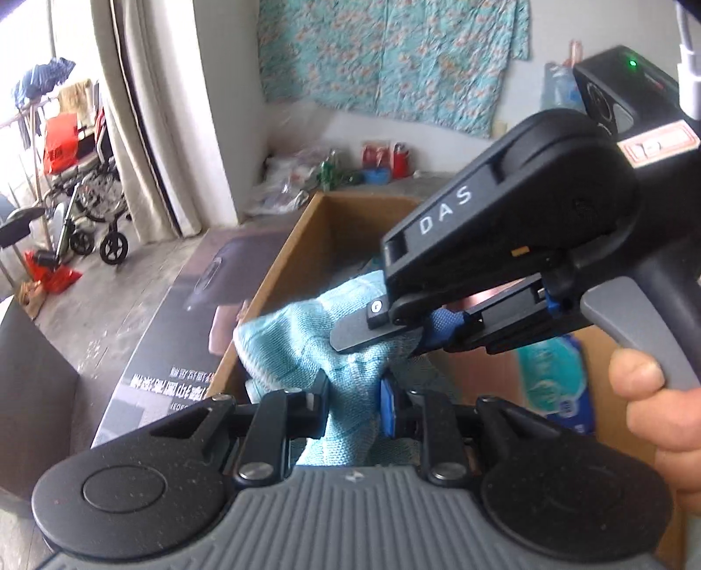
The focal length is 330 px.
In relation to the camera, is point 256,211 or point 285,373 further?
point 256,211

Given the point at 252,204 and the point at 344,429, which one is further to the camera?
the point at 252,204

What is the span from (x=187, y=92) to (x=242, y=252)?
0.936 m

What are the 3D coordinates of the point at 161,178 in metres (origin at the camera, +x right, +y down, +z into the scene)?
(-0.817, -0.512, 1.147)

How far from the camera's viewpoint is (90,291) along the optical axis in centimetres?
115.7

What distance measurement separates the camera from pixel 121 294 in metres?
1.131

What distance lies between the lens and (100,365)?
886 mm

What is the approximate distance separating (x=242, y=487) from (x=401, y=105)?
1.741 meters

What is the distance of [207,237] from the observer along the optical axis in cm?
59.6

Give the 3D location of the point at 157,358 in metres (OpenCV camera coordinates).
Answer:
(-0.276, 0.082, 0.398)

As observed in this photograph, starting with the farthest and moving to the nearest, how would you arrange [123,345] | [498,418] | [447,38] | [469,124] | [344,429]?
[469,124] → [447,38] → [123,345] → [344,429] → [498,418]

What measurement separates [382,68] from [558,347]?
1.577 m

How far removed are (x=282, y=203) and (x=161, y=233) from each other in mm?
593

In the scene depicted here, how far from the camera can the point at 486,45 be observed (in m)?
1.132

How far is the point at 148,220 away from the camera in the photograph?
4.151 ft

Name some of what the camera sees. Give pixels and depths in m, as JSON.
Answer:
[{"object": "wheelchair", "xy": [92, 202], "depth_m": 1.172}, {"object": "open cardboard box", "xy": [281, 272], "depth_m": 0.246}]

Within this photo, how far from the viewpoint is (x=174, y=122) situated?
3.419ft

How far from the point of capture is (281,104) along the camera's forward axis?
1.460 meters
